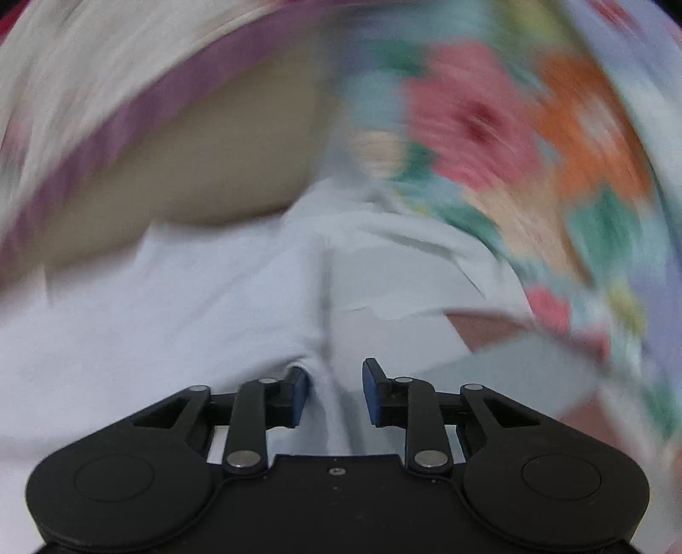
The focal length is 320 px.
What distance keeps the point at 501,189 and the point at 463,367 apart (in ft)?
0.59

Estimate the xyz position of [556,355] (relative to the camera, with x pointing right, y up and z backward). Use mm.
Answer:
(123, -35, -149)

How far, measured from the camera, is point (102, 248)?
30.6cm

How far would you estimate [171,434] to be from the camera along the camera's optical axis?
0.06 meters

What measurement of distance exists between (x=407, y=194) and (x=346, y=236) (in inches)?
2.65

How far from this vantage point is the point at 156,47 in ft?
0.59

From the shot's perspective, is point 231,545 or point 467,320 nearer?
point 231,545

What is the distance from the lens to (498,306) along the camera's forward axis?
0.18 metres

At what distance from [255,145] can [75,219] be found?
0.23m

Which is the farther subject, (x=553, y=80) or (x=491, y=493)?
(x=553, y=80)

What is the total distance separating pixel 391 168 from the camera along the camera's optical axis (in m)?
0.28

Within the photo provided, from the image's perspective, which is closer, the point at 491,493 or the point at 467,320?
the point at 491,493

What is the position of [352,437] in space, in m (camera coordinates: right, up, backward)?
(0.006, -0.067, -0.137)

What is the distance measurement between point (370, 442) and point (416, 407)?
68 mm

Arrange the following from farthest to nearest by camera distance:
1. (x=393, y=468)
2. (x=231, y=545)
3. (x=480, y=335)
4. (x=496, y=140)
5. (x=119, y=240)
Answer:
(x=119, y=240), (x=496, y=140), (x=480, y=335), (x=393, y=468), (x=231, y=545)

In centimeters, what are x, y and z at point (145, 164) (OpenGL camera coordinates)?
(-20.4, 13.6, -27.2)

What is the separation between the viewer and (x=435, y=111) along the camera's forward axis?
0.25 m

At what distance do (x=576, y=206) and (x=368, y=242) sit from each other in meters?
0.17

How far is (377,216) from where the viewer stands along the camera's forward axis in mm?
257

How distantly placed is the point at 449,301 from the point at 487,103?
0.628 feet

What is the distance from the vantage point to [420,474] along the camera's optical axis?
2.07 inches

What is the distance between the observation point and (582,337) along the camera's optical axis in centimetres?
14.8

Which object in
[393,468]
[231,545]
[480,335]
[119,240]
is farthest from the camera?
[119,240]
